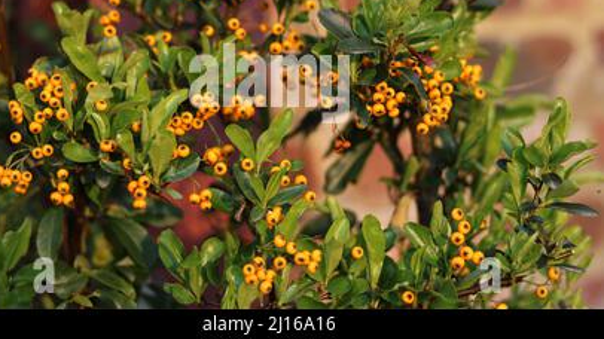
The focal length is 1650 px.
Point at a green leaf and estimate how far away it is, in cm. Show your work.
Location: (374, 247)
Opposite edges: (371, 216), (375, 287)
Size in pixels = √((375 - 371)² + (287 - 216)²) = 71 px
Physical size ≈ 4.6 cm
Depth = focal length · physical size / size in pixels = 1650 · 4.6 / 71 = 106.9 cm
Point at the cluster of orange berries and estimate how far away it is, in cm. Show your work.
Location: (34, 127)
Opposite edges: (14, 191), (52, 75)
Size in pixels = √((52 - 14)² + (191 - 75)²) = 122 px
Physical size ≈ 7.8 cm
Depth = focal length · physical size / size in pixels = 1650 · 7.8 / 122 = 105.5 cm
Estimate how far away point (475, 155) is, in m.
1.212
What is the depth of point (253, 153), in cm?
104.7
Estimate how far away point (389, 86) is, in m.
1.060
